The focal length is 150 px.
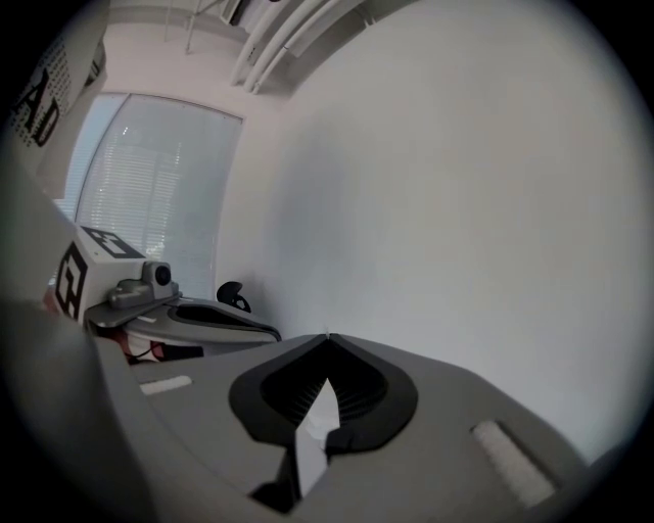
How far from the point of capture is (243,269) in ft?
3.67

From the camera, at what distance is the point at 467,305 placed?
0.24 metres

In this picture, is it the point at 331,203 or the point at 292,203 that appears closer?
the point at 331,203

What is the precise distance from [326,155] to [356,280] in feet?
1.81

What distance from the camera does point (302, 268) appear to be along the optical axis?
67.6 cm

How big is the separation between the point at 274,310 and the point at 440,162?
0.96 m

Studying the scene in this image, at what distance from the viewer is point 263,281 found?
3.194 ft

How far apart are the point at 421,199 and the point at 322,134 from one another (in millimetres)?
623

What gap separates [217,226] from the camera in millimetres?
987

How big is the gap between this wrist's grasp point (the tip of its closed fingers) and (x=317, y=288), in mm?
506

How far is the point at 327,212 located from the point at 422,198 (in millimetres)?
349

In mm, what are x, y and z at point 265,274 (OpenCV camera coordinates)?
(-415, 105, 967)

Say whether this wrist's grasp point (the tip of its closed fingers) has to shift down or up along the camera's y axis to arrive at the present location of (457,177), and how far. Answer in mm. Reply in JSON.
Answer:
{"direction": "up", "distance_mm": 232}

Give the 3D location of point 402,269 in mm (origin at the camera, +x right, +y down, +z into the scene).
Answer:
(183, 27, 361)

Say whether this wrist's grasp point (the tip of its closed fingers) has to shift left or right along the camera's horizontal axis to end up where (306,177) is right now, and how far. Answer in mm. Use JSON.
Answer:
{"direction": "left", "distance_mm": 102}

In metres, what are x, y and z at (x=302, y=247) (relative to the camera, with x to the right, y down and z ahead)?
(-0.113, -0.048, 0.682)

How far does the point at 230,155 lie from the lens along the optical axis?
3.238 ft

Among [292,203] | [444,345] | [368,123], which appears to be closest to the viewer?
[444,345]

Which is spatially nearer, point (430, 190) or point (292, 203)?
point (430, 190)

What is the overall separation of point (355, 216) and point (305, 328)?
1.695 feet

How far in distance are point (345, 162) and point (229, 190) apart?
98.4 cm

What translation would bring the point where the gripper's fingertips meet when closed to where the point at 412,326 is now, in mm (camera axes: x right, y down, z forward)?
(210, 112, 222)

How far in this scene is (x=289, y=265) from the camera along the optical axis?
756 millimetres

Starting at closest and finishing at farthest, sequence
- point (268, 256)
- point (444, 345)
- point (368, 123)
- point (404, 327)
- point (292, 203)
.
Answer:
point (444, 345), point (404, 327), point (368, 123), point (292, 203), point (268, 256)

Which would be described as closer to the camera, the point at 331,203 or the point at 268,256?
the point at 331,203

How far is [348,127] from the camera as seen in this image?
51.4 cm

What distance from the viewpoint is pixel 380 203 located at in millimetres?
414
